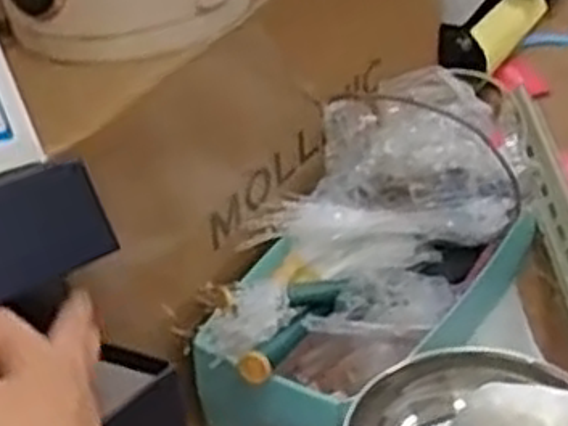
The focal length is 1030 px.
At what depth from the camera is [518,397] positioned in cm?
42.4

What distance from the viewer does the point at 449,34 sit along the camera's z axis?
1.012 m

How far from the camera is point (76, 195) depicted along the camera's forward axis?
512 mm

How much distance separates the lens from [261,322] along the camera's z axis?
0.674 metres

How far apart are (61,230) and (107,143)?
0.348 meters

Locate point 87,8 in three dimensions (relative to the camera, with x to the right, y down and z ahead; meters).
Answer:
(-0.111, -0.117, 0.617)

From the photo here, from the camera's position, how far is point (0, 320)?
419mm

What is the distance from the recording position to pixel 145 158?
2.769 feet

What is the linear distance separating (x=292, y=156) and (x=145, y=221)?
0.469 ft

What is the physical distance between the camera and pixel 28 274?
488 millimetres

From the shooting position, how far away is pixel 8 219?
1.589 feet

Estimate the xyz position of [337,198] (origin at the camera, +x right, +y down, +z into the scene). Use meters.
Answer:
(0.041, -0.010, 0.771)

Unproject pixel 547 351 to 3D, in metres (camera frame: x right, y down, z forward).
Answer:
(0.213, 0.111, 0.808)

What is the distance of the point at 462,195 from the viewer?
74.2 centimetres
